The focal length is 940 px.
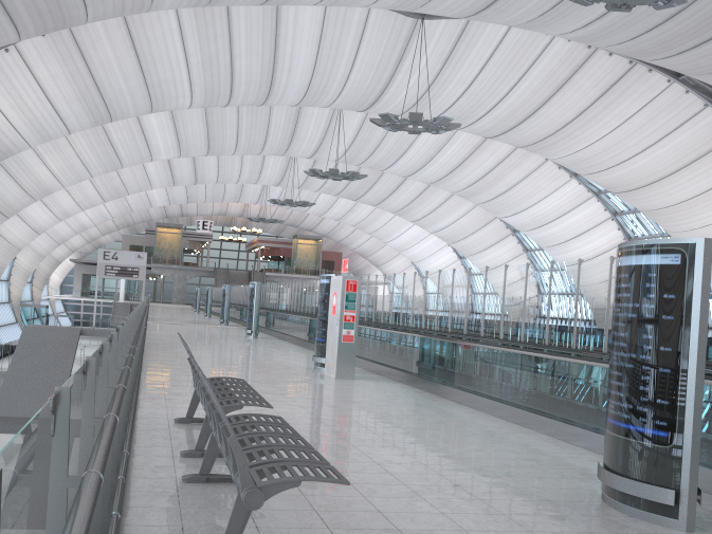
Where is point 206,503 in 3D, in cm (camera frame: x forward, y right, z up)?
(580, -93, -147)

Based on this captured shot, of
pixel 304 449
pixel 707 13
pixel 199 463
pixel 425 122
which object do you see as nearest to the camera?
pixel 304 449

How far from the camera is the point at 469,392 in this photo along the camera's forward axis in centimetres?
1308

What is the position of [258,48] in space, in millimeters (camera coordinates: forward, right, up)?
(42957, -4418, 9936)

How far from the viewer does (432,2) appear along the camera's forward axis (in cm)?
3277

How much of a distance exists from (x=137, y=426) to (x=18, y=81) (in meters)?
35.6

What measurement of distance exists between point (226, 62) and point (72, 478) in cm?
4314

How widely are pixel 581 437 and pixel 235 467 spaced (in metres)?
5.73

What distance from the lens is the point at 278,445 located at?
5.38 meters

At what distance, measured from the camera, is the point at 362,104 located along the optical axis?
1954 inches

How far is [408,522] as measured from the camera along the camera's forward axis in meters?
5.65

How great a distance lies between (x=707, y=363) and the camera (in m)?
10.3

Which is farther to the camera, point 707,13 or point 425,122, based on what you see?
point 425,122

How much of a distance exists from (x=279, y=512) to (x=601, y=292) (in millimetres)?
8251

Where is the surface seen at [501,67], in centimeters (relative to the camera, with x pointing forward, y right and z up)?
(4489, 695, 950)

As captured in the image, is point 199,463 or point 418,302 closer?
point 199,463

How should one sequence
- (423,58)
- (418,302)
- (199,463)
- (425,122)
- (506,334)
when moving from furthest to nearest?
(423,58), (425,122), (418,302), (506,334), (199,463)

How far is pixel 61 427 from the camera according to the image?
6.58 ft

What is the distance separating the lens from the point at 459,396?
13.4 metres

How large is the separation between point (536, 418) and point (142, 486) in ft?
18.9

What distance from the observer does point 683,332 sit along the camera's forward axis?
6.02 m

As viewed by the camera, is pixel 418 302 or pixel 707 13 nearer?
pixel 418 302

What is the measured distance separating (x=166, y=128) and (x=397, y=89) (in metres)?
19.9
